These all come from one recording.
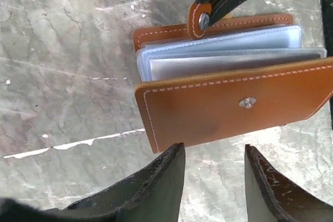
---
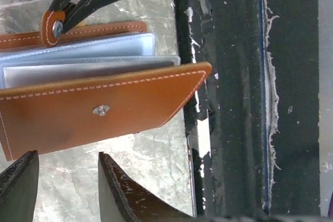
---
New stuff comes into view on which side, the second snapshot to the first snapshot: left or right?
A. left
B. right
A.
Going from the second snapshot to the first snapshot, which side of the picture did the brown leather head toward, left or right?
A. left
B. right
B.
